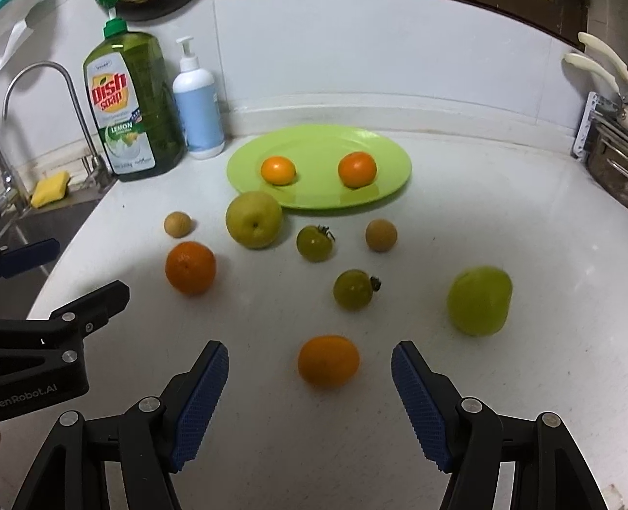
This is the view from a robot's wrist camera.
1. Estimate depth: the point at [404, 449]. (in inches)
5.5 inches
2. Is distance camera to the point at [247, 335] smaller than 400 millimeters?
yes
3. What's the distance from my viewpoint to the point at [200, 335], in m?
0.201 meters
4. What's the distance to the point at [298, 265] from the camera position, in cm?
24.8 centimeters
